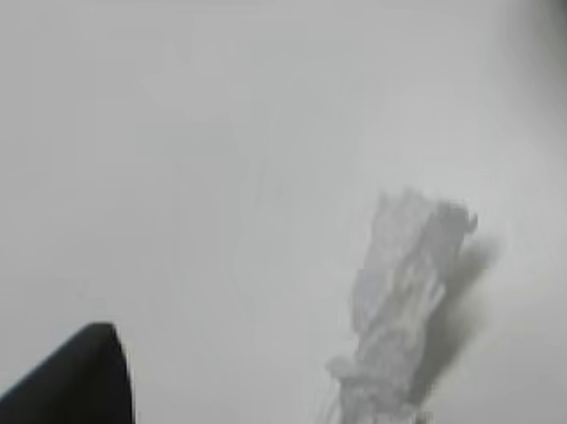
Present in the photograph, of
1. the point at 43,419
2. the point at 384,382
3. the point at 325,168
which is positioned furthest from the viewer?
the point at 325,168

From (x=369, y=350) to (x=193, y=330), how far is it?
5.5 centimetres

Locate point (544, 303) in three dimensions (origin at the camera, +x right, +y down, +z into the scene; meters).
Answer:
(0.063, 0.022, 0.206)

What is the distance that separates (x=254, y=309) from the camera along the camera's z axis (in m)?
0.229

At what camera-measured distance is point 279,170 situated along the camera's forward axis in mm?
236

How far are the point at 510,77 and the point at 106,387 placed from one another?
0.483 ft

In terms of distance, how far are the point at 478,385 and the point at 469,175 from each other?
0.052 m

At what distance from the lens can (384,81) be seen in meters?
0.232

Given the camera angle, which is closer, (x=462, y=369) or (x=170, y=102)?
(x=462, y=369)

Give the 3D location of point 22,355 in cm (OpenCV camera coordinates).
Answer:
(-7.1, 3.9, 24.8)

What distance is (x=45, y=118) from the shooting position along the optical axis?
26.2 centimetres

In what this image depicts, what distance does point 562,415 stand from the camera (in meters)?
0.200

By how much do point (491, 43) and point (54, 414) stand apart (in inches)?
6.46

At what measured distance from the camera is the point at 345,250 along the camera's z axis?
0.225 metres

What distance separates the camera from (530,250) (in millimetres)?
210

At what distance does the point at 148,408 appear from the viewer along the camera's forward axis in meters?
0.232

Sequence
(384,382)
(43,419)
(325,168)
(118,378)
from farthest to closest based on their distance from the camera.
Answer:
(325,168) > (384,382) > (118,378) > (43,419)

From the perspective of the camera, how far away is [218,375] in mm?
228

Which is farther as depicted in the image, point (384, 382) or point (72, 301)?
point (72, 301)

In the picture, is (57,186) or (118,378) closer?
(118,378)

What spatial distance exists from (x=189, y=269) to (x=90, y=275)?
0.096 feet

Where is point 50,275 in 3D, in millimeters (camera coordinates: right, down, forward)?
(-64, 17, 250)
